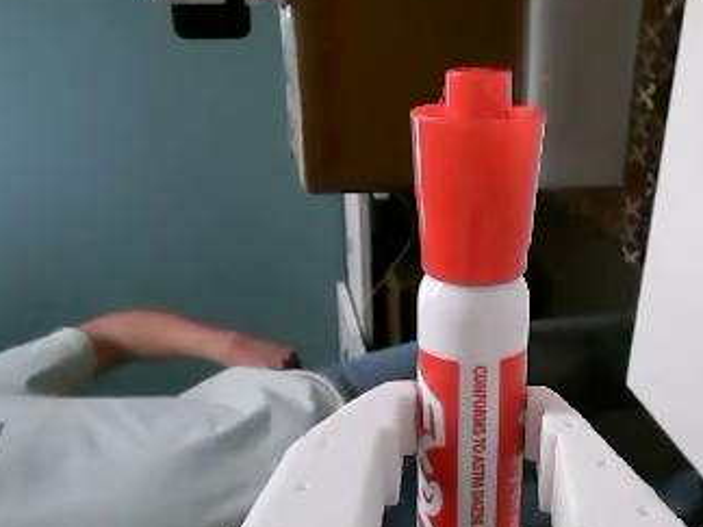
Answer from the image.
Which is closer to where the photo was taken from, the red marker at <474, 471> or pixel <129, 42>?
Closer: the red marker at <474, 471>

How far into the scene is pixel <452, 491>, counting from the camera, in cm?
14.6 cm, roughly.

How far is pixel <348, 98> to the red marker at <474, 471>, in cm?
I get 75.3 cm.

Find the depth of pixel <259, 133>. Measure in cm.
364.8 cm.

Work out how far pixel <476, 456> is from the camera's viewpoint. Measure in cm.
Looks like 14.3 cm.

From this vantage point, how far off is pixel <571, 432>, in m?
Depth: 0.120 m.

